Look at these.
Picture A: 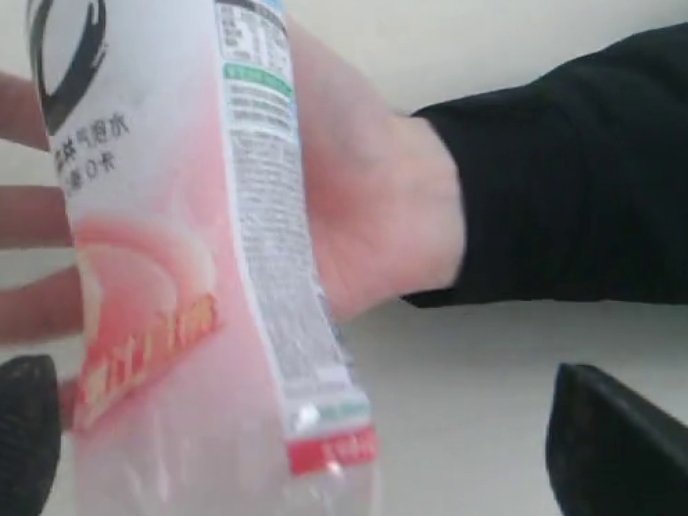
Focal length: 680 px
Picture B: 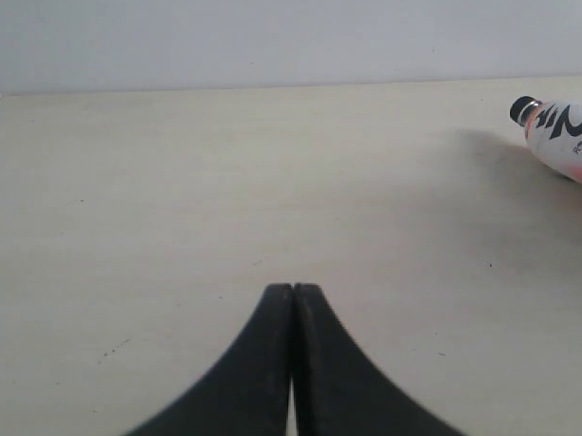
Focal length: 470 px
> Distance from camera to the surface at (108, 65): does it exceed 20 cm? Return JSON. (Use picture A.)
{"answer": false}
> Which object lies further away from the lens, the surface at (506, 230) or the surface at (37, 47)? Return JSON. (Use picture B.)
{"answer": "surface at (37, 47)"}
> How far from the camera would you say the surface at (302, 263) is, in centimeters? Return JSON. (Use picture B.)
{"answer_cm": 37.7}
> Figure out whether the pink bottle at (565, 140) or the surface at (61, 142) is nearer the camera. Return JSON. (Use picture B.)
{"answer": "pink bottle at (565, 140)"}
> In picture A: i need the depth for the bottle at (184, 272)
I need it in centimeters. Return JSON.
{"answer_cm": 11.3}
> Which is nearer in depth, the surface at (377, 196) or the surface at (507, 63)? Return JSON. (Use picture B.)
{"answer": "surface at (377, 196)"}
